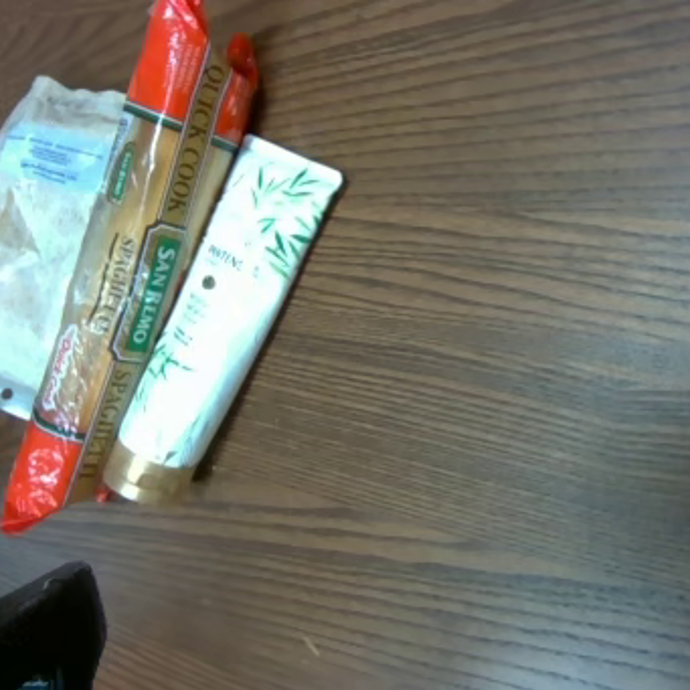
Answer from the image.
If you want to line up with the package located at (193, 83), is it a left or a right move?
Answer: It's left for the package located at (193, 83).
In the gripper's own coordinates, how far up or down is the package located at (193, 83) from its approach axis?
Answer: Move 6.2 centimetres up.
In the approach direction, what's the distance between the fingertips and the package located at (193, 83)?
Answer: Roughly 29.0 centimetres ahead of the tips.
